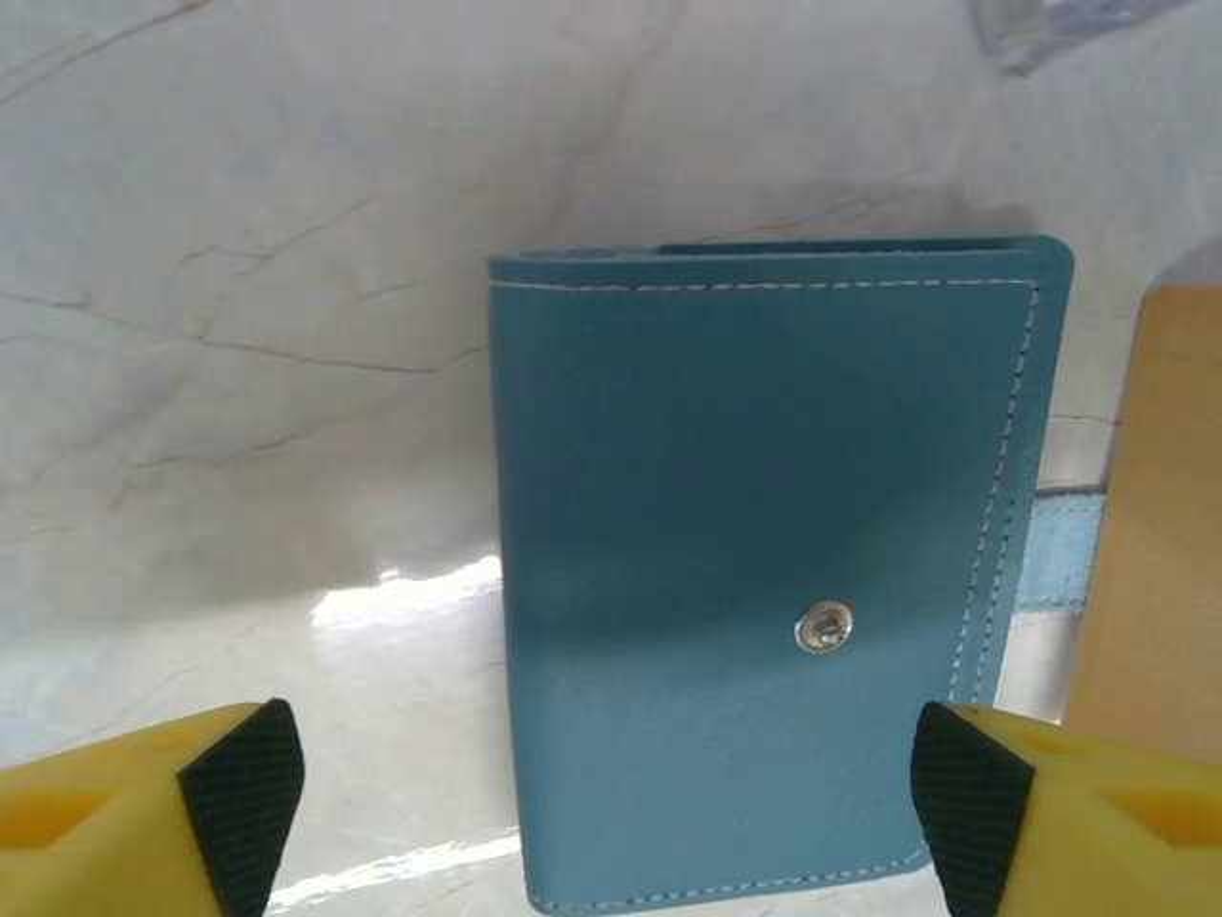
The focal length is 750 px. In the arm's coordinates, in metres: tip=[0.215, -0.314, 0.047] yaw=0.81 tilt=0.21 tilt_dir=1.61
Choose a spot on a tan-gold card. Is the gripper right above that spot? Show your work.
Tan-gold card: at (1156, 535)
Where the gripper would land: (589, 674)
Gap right in the image ≈ 0.092 m
Gap up in the image ≈ 0.014 m
Image right, in the arm's axes = (cos(yaw), sin(yaw)) = (cos(0.81), sin(0.81)) = (0.689, 0.724)
Image up, in the arm's axes = (-sin(yaw), cos(yaw)) = (-0.724, 0.689)
Move = gap right × image right + gap up × image up = 0.092 × (0.689, 0.724) + 0.014 × (-0.724, 0.689) = (0.053, 0.076) m
Goal = tip + move = (0.215, -0.314) + (0.053, 0.076) = (0.268, -0.238) m
Distance to move = √(0.053² + 0.076²) = 0.093 m
Lined up (within 0.02 m)? 0.093 ≥ 0.02, so no
